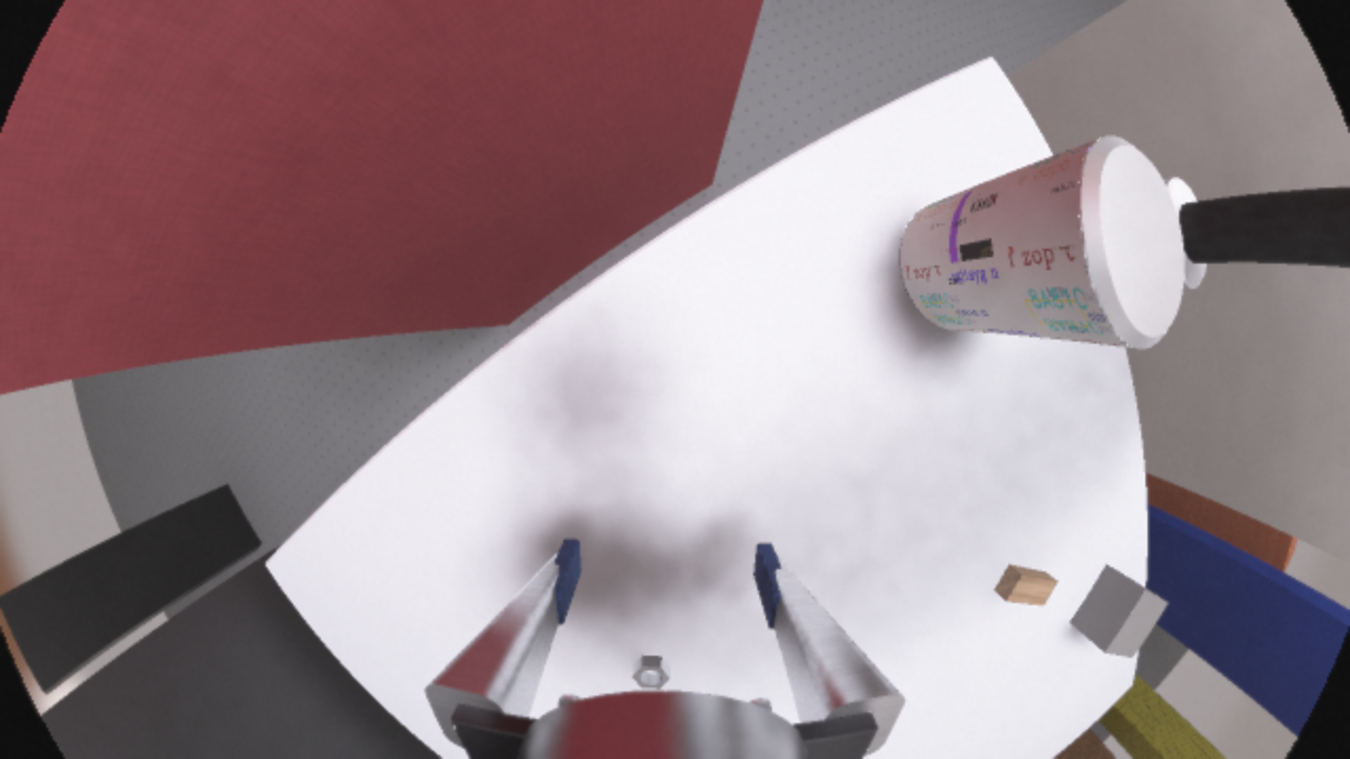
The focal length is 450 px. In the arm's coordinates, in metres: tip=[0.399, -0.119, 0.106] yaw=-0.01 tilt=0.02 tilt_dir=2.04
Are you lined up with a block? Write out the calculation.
Block: pixel (1026, 585)
Spot straight below the gripper: (669, 501)
Offset right in the picture ~ 0.232 m
Offset up in the picture ~ -0.067 m
Picture right, in the arm's axes = (cos(yaw), sin(yaw)) = (cos(-0.01), sin(-0.01)) = (1.000, -0.010)
Picture up, in the arm's axes = (-sin(yaw), cos(yaw)) = (0.010, 1.000)
Move = offset right * picture right + offset up * picture up = 0.232 * (1.000, -0.010) + (-0.067) * (0.010, 1.000) = (0.231, -0.069) m
Goal = tip + move = (0.399, -0.119) + (0.231, -0.069) = (0.630, -0.188) m
Distance to move = sqrt(0.231**2 + (-0.069)**2) = 0.241 m
Lined up (within 0.02 m)? 0.241 >= 0.02, so no
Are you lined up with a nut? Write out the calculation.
Nut: pixel (650, 677)
Spot straight below the gripper: (669, 501)
Offset right in the picture ~ -0.009 m
Offset up in the picture ~ -0.119 m
Picture right, in the arm's axes = (cos(yaw), sin(yaw)) = (cos(-0.01), sin(-0.01)) = (1.000, -0.010)
Picture up, in the arm's axes = (-sin(yaw), cos(yaw)) = (0.010, 1.000)
Move = offset right * picture right + offset up * picture up = -0.009 * (1.000, -0.010) + (-0.119) * (0.010, 1.000) = (-0.010, -0.119) m
Goal = tip + move = (0.399, -0.119) + (-0.010, -0.119) = (0.389, -0.238) m
Distance to move = sqrt((-0.010)**2 + (-0.119)**2) = 0.119 m
Lined up (within 0.02 m)? 0.119 >= 0.02, so no
